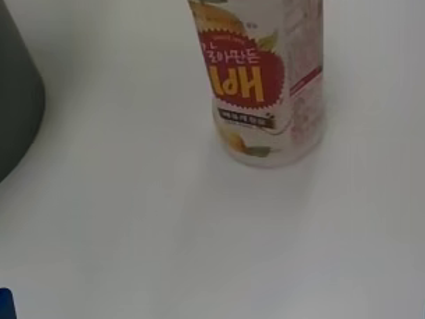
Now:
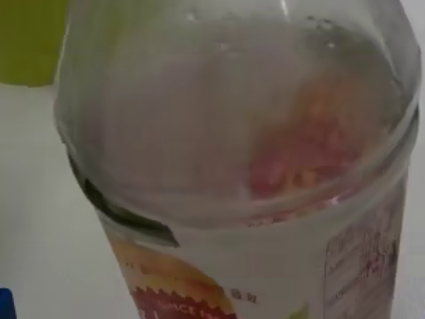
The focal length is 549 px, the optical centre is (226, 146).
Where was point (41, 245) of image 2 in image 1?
[108, 48]
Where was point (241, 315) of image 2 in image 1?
[250, 36]
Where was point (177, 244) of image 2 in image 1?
[226, 0]
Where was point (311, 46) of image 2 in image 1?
out of view
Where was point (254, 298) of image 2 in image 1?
[256, 26]
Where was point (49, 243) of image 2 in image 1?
[114, 46]
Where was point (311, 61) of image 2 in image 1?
out of view
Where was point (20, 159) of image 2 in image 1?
out of view
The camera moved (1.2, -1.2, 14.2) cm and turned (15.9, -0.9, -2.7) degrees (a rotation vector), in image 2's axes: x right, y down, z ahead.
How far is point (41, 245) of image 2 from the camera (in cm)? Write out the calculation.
Match in image 1: (108, 48)
Lens distortion: small
With the camera's turn undone = (108, 48) rotated by (-15.9, 0.9, 2.7) degrees = (119, 196)
Shift in x = 119 − 41 = 78 px
Pixels from centre = 119 − 226 = -107 px
Depth = (focal length × move right − pixels from centre × move ahead) ÷ shift = (549 × 1.2 − (-107) × 14.2) ÷ 78 = (658.8 − (-1519.4)) ÷ 78 = 2178.2 ÷ 78 = 27.9 cm
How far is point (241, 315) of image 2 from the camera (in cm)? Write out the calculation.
Match in image 1: (250, 36)
Lens distortion: small
With the camera's turn undone = (250, 36) rotated by (-15.9, 0.9, 2.7) degrees = (260, 191)
Shift in y = 191 − 315 = -124 px
Pixels from centre = 191 − 146 = 45 px
Depth = (focal length × move down − pixels from centre × move ahead) ÷ shift = (549 × (-1.2) − 45 × 14.2) ÷ (-124) = (-658.8 − 639) ÷ (-124) = -1297.8 ÷ (-124) = 10.5 cm
